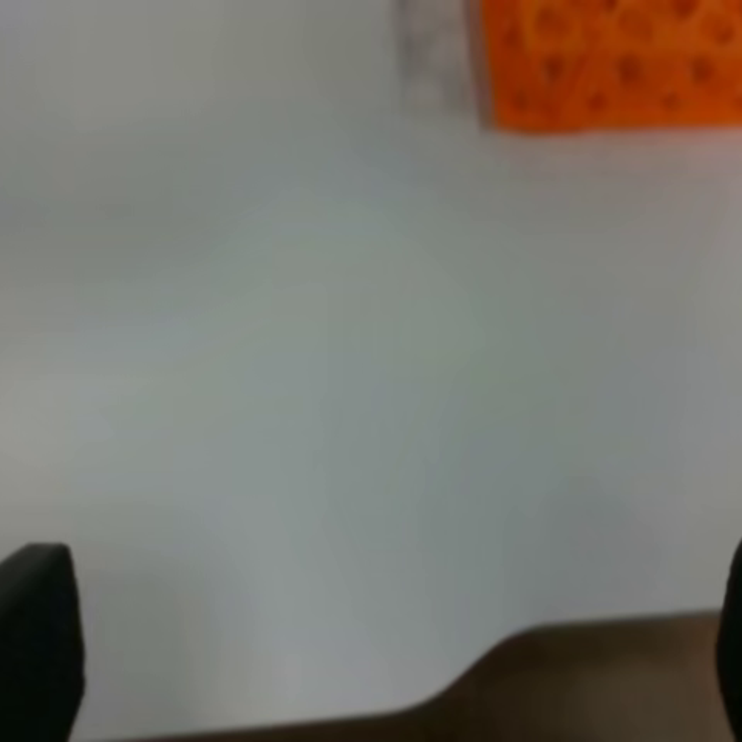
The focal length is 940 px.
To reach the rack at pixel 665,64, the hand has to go right.
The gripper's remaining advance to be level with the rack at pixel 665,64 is 0.327 meters.
